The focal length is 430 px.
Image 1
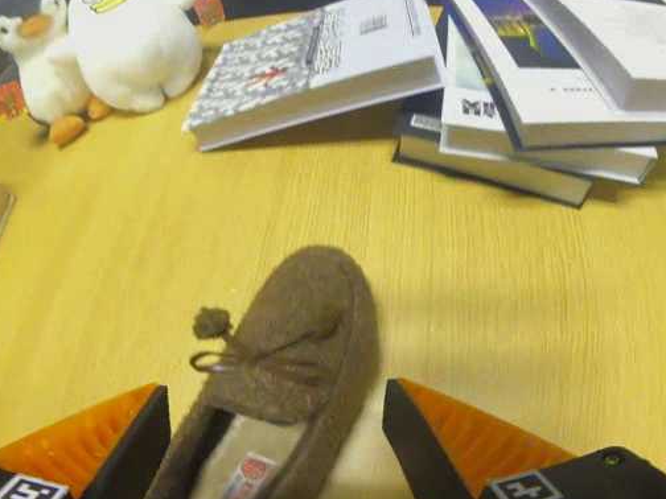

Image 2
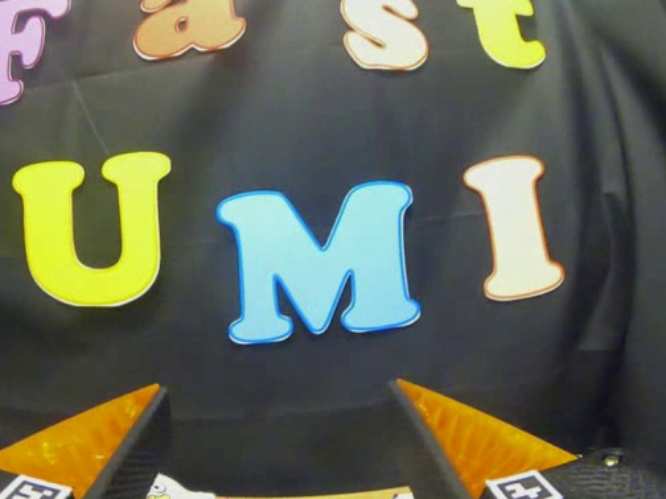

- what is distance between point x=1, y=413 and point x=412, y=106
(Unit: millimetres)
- 1170 millimetres
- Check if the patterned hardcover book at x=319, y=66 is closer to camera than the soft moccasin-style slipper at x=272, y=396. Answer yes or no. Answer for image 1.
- No
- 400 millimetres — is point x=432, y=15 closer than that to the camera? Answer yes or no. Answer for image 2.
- No
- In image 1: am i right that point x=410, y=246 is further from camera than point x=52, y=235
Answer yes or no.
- No
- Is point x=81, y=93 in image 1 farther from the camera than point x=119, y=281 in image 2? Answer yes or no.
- No
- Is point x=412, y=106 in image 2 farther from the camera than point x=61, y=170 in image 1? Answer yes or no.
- Yes
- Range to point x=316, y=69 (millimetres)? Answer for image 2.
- 758 millimetres
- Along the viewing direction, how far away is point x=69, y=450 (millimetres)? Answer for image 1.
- 88 millimetres
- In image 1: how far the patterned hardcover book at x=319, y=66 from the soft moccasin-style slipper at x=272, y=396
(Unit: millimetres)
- 294 millimetres
